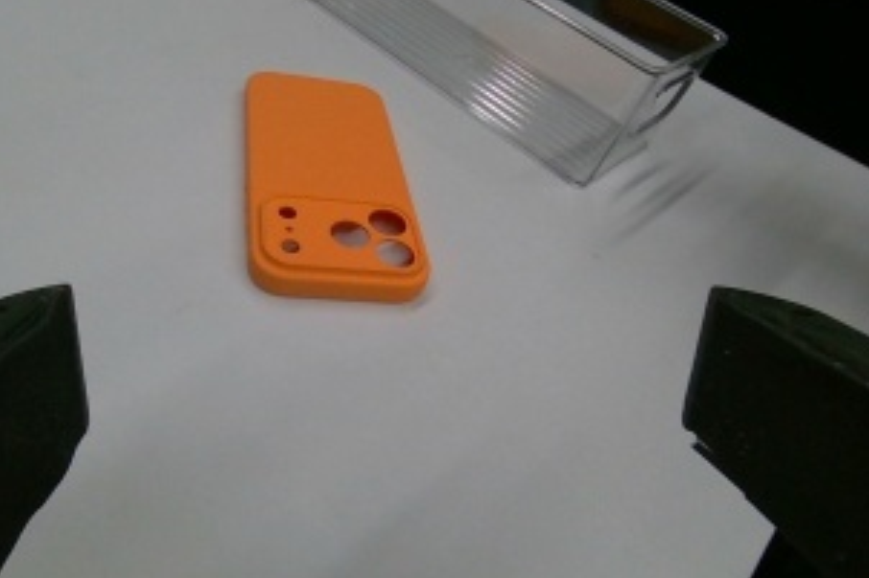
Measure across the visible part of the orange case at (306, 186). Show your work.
Physical size ≈ 7.3 cm
Opposite edges: (247, 188), (402, 185)
Size in pixels = sqrt((402 - 247)^2 + (188 - 185)^2) = 155 px
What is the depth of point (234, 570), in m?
0.18
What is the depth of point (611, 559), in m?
0.20
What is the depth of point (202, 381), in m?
0.21
